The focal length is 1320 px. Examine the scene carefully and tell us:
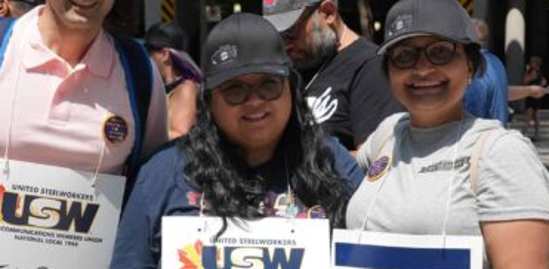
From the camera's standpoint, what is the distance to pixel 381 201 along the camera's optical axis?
9.93 feet

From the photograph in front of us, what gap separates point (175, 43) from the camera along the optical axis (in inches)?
232

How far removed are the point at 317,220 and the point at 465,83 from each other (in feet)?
1.56

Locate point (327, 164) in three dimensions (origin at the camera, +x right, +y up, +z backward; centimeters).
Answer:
(13, -7, -316)

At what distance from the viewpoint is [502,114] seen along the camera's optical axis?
6594mm

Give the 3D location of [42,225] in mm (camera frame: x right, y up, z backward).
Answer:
(-580, -227, -3301)

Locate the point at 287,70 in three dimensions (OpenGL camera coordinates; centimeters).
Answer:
(3, 15, -309)

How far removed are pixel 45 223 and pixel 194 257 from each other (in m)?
0.49

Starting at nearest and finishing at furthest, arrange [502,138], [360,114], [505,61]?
[502,138], [360,114], [505,61]

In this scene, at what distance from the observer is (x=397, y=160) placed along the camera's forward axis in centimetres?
311

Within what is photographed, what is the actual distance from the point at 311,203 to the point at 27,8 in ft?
4.97

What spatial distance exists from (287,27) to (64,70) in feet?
3.79

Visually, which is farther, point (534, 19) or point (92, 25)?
point (534, 19)

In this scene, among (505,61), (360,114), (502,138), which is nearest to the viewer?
(502,138)

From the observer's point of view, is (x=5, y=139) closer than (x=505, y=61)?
Yes

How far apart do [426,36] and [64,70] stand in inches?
36.8

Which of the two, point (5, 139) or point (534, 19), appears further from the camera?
point (534, 19)

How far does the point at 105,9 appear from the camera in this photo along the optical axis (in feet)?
10.9

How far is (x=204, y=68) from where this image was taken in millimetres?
3153

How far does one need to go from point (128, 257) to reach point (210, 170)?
288 millimetres

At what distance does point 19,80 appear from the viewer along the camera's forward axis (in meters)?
3.31

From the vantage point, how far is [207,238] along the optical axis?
9.92 feet

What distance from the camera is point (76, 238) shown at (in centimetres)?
330
